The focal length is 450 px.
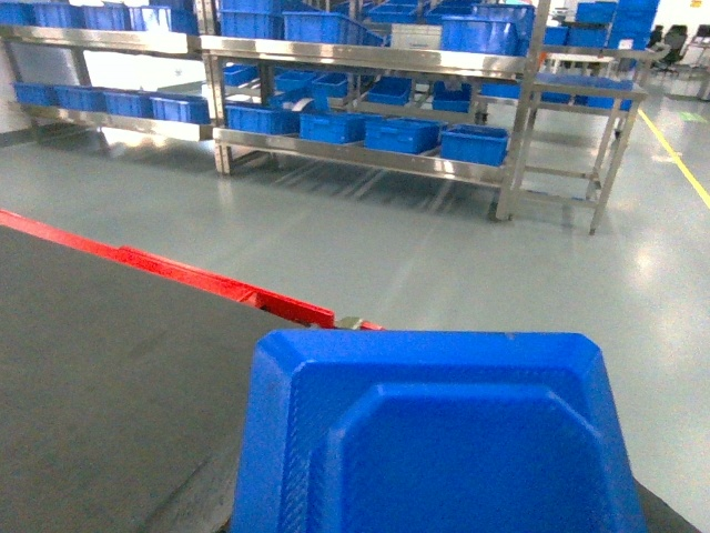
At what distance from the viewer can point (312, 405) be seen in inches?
2.73

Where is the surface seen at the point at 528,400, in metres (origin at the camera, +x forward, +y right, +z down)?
(0.064, 0.023, 0.017)

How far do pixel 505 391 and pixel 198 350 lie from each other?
400mm

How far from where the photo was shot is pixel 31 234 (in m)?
0.610

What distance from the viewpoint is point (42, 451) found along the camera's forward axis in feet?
1.040

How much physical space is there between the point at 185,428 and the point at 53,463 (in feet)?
0.281

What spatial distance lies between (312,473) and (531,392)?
0.033 metres

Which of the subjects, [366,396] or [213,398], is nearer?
[366,396]

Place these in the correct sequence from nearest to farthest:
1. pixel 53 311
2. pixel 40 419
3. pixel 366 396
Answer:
pixel 366 396
pixel 40 419
pixel 53 311

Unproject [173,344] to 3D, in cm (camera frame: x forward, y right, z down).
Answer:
(42.7, -18.2, 6.3)

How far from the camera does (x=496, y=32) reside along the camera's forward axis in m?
2.177

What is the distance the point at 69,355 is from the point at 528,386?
451 millimetres

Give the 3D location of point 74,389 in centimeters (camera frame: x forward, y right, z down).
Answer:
(37.0, -24.0, 9.2)

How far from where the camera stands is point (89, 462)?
1.021 ft

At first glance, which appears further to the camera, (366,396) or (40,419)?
(40,419)

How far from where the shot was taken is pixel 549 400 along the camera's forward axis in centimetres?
6.3

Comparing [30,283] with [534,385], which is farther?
[30,283]

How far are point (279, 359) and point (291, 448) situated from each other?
0.046 feet

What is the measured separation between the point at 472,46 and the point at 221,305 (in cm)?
223.3

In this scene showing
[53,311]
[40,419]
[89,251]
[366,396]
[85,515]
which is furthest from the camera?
[89,251]

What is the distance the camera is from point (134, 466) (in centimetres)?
31.1

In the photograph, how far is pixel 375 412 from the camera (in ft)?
0.204

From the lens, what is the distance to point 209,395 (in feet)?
1.225
